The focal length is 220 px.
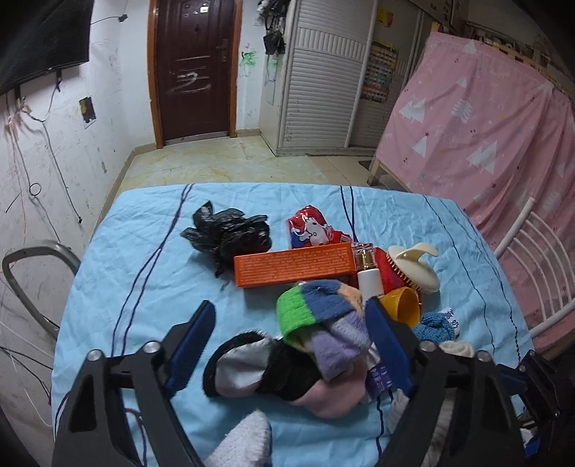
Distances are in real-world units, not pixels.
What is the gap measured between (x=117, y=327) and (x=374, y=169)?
1.904 meters

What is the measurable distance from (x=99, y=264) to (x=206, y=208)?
0.136m

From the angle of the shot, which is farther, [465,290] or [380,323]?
[465,290]

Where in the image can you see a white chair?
(532, 258)

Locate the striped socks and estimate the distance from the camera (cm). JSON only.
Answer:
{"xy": [324, 316], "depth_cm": 10.8}

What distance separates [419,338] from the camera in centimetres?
12.2

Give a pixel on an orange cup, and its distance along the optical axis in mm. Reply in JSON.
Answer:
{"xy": [402, 305], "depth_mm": 146}

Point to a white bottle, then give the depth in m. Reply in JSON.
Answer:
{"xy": [368, 276], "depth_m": 0.164}

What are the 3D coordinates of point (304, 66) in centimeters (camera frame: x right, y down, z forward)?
(12.5, -141.9, 133.7)

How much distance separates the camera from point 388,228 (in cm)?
25.5

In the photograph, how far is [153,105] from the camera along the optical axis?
155.8 centimetres

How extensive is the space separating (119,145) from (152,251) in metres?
2.101

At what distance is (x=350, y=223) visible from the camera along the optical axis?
25.1 cm

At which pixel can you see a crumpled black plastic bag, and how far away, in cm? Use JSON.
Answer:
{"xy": [230, 233], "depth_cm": 17.3}

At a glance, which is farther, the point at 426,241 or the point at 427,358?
the point at 426,241

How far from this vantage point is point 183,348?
73mm

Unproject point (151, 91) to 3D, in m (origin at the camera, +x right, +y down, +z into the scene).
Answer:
(-1.329, -1.486, 1.441)

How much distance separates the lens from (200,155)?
1.846m

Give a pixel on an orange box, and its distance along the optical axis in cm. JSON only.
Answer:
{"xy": [293, 264], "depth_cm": 16.3}

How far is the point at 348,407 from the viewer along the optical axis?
98mm

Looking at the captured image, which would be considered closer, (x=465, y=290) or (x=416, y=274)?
(x=416, y=274)

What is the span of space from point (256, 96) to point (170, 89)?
2.988 feet

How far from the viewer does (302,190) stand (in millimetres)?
282
